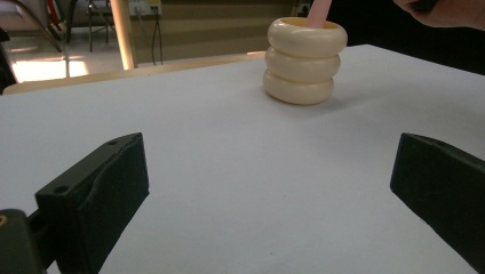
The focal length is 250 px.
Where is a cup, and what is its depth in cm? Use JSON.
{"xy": [302, 58], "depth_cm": 30.6}
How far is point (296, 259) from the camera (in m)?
0.16
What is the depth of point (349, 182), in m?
0.22
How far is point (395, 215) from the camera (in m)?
0.19
